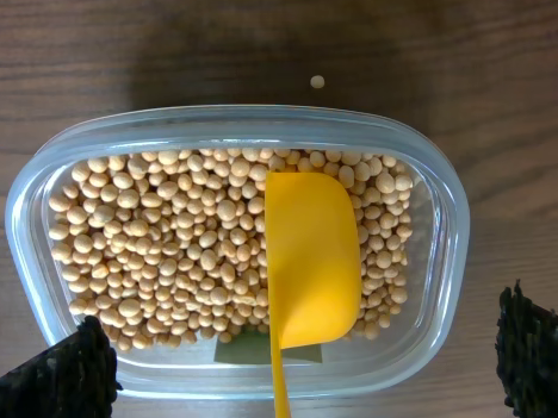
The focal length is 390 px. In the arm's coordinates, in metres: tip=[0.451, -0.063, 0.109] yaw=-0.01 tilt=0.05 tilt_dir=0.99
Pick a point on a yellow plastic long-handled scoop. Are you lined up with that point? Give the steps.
Yellow plastic long-handled scoop: pixel (311, 234)
Going straight down, the gripper lands at: (288, 264)
Error right in the image ≈ 0.009 m
Error up in the image ≈ 0.009 m
Image right, in the arm's axes = (cos(yaw), sin(yaw)) = (cos(-0.01), sin(-0.01)) = (1.000, -0.010)
Image up, in the arm's axes = (-sin(yaw), cos(yaw)) = (0.010, 1.000)
Move = error right · image right + error up · image up = 0.009 · (1.000, -0.010) + 0.009 · (0.010, 1.000) = (0.009, 0.009) m
Target = tip + move = (0.451, -0.063) + (0.009, 0.009) = (0.460, -0.054) m
Distance to move = √(0.009² + 0.009²) = 0.013 m
Lined up (within 0.02 m)? 0.013 < 0.02, so yes
